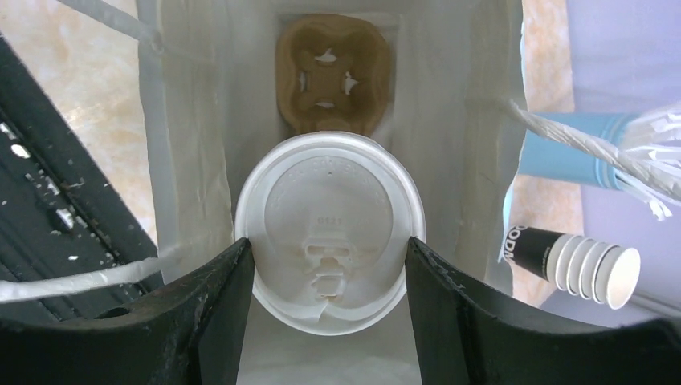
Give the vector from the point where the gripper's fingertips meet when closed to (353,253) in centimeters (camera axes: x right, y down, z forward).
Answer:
(1.0, 0.5, 0.2)

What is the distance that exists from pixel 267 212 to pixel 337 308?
54mm

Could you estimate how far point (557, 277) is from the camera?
51.7cm

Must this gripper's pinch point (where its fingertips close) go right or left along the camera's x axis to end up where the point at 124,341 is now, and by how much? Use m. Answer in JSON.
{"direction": "left", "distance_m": 0.030}

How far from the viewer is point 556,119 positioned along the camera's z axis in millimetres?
511

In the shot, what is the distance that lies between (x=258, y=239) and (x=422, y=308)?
7.0 cm

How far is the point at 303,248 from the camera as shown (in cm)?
15.0

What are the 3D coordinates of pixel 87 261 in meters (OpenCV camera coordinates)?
(-0.225, 0.059, 0.304)

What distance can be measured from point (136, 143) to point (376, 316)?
26.9 cm

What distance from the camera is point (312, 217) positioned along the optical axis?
148mm

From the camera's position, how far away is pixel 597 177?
462 mm

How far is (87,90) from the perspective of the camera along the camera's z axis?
28.1 centimetres

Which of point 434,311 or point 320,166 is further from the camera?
point 320,166

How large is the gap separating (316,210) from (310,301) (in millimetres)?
41

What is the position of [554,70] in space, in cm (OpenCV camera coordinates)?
(36.7, -21.5, 59.0)

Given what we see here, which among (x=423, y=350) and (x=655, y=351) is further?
(x=423, y=350)

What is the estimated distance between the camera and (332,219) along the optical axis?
14.8 centimetres

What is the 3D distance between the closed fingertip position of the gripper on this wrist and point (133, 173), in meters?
0.25

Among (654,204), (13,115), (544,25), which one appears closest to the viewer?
(13,115)

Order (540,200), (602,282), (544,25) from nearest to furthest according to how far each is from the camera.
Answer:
(602,282)
(544,25)
(540,200)

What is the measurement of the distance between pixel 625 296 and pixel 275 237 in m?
0.56

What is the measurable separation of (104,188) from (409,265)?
29.2 centimetres

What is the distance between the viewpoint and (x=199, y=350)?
82 mm

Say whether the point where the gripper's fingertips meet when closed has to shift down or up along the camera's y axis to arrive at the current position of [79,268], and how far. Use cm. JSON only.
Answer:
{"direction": "down", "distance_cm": 4.4}

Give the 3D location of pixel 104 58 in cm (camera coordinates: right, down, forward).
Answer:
(-19.4, -11.3, 28.2)

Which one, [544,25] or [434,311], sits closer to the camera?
[434,311]

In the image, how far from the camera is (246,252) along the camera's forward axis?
0.409ft
